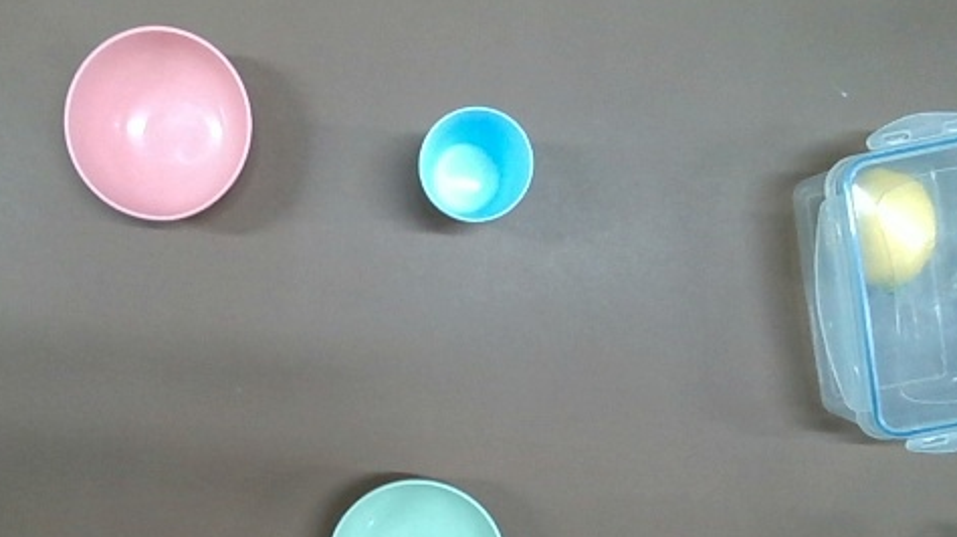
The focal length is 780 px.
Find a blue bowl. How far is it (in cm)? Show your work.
Position in the image: (475, 156)
Endpoints: (418, 164), (532, 164)
Size in pixels = 532 − 418 = 114 px
Physical size ≈ 8.1 cm
Depth = focal length × physical size / size in pixels = 780 × 8.1 / 114 = 55.4 cm
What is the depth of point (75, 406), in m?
0.632
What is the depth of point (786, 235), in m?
0.597
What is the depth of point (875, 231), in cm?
54.1
